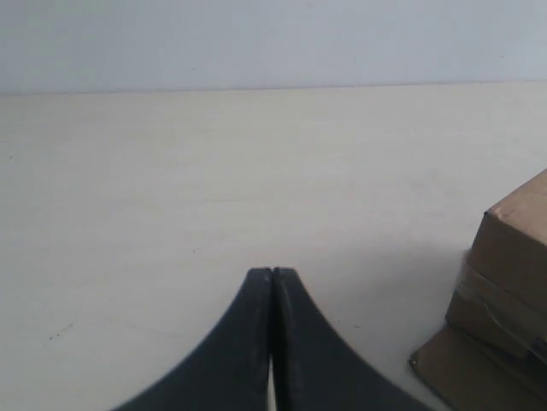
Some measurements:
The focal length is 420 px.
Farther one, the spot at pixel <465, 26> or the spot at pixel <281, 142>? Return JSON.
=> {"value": "spot at pixel <465, 26>"}
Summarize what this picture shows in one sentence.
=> The picture shows dark gripper fingers over a largely bare, pale surface, with a brown, box-like object cut off at the right edge.
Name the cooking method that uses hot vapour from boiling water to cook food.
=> Steaming
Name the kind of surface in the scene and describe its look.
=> It is a flat, plain, pale surface with a few small dark marks.
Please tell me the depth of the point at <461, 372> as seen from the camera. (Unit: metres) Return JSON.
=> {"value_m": 0.284}
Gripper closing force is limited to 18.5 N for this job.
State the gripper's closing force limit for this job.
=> The closing force limit is 18.5 N.
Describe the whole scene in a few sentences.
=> A pale, mostly empty surface stretches back to a light bluish-grey band along the top. A brown, box-like object is partly in view at the right edge, with a flat brown piece at its base. Dark gripper fingers reach in from the bottom.
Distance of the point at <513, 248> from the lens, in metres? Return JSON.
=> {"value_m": 0.251}
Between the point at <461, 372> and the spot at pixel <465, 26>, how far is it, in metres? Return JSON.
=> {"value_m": 0.558}
